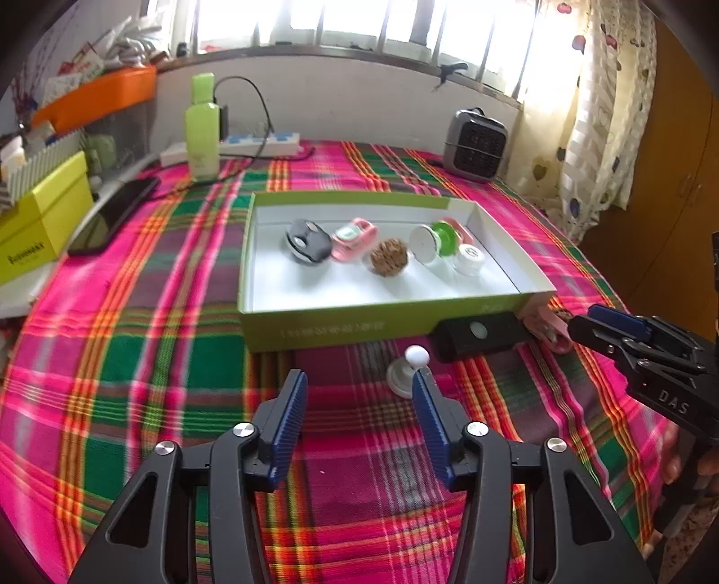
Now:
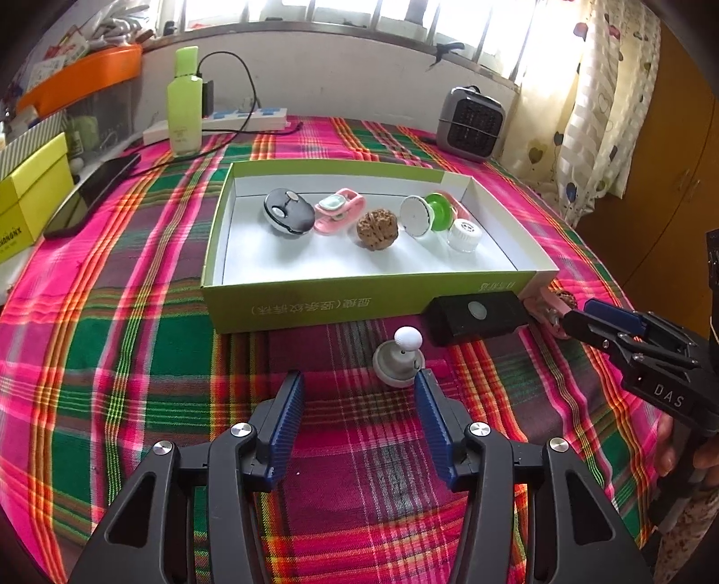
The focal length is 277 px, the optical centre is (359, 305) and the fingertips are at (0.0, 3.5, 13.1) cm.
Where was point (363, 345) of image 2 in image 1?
[377, 363]
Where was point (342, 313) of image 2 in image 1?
[360, 335]
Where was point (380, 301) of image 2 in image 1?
[392, 324]
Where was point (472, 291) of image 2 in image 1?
[474, 313]
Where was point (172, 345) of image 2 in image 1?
[207, 361]
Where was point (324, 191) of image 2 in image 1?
[339, 219]
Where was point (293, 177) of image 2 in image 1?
[311, 207]
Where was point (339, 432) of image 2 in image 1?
[357, 437]
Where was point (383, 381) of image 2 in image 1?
[395, 393]
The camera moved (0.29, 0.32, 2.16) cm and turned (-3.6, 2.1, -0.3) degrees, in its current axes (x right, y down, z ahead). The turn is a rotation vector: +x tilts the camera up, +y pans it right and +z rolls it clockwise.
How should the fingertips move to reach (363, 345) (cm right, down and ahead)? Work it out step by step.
Match in image 1: (377, 363)
Lens distortion: small
With the camera's turn undone = (377, 363) rotated by (3.6, -2.1, 0.3) degrees = (366, 345)
Disparity in x = 366 - 363 = 3 px, too small to triangulate
Estimated depth ≈ 14.7 cm
Right of the camera = (x - centre x) · depth / focal length = (363 - 359) · 14.7 / 277 = 0.2 cm
Down from the camera = (y - centre y) · depth / focal length = (345 - 305) · 14.7 / 277 = 2.1 cm
Offset = (right, down, depth) - fingertips = (0.2, 2.1, 14.7) - (0.0, 3.5, 13.1) = (0.2, -1.4, 1.6) cm
Between the fingers? no
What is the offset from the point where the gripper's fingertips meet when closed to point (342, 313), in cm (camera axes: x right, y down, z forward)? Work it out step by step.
Match in image 1: (360, 335)
Lens distortion: small
With the camera's turn undone = (360, 335) rotated by (3.6, -2.1, 0.3) degrees = (350, 317)
Disparity in x = 350 - 342 = 8 px, too small to triangulate
Estimated depth ≈ 14.4 cm
Right of the camera = (x - centre x) · depth / focal length = (342 - 359) · 14.4 / 277 = -0.9 cm
Down from the camera = (y - centre y) · depth / focal length = (313 - 305) · 14.4 / 277 = 0.4 cm
Offset = (right, down, depth) - fingertips = (-0.9, 0.4, 14.4) - (0.0, 3.5, 13.1) = (-0.9, -3.1, 1.3) cm
Between the fingers? no
